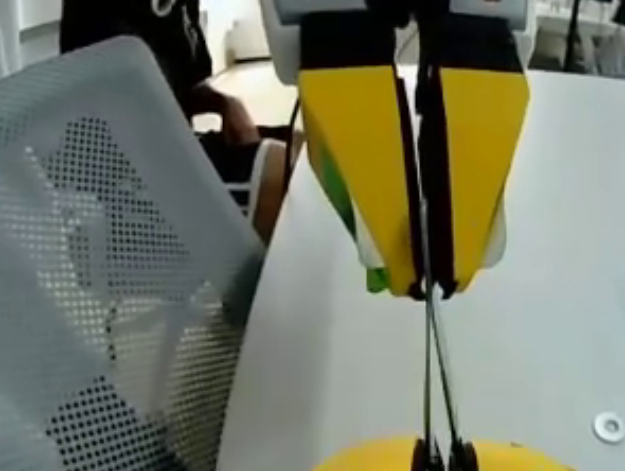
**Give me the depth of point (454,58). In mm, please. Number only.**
94

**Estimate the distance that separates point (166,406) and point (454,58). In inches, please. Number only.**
7.4

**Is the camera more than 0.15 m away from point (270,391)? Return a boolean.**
True

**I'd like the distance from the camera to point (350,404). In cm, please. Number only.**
18.0

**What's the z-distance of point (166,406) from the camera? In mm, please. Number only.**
195

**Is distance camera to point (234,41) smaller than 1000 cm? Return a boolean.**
True

